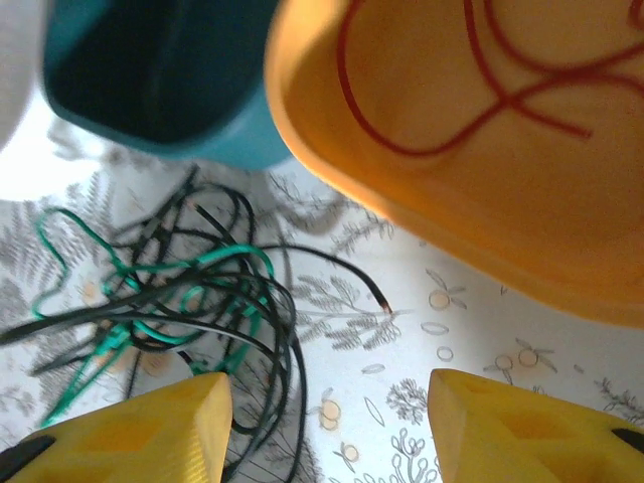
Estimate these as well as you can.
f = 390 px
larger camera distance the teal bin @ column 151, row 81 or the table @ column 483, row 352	The teal bin.
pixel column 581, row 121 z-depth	5.9 inches.
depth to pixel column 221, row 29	9.5 inches.
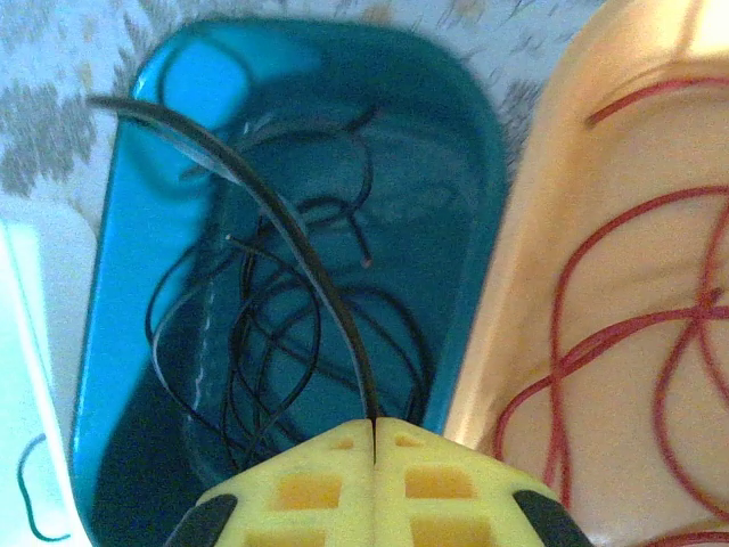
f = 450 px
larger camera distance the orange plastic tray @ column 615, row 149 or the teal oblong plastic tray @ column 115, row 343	The teal oblong plastic tray.
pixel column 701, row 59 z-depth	5.6 inches.
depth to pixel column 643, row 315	6.3 inches.
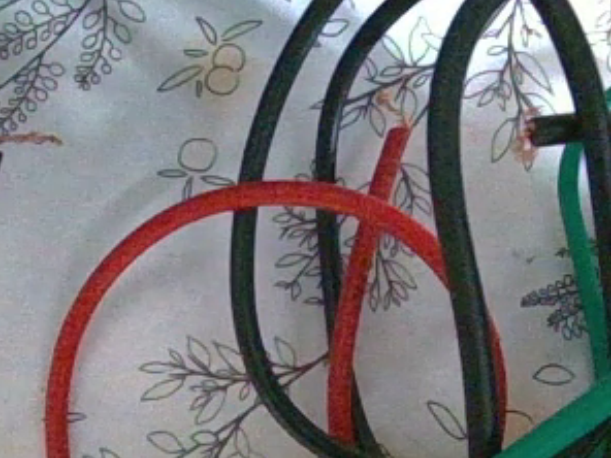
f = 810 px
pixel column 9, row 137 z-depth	4.7 inches.
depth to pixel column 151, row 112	4.9 inches.
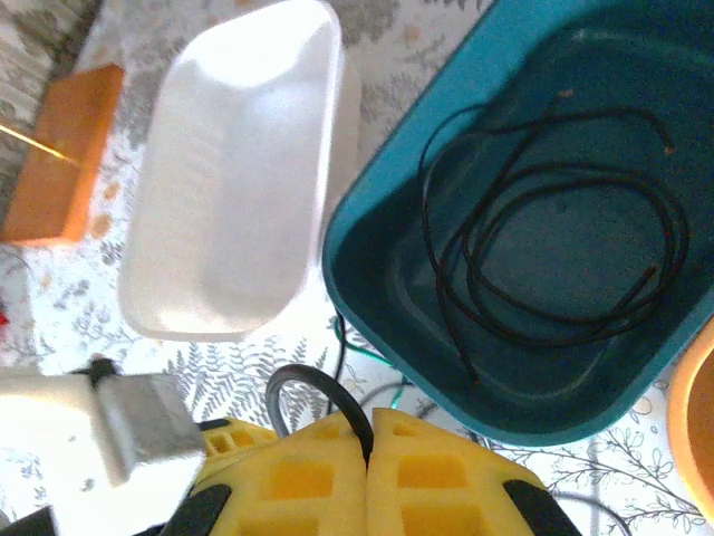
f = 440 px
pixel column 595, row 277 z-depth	9.2 inches.
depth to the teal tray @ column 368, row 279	10.3 inches.
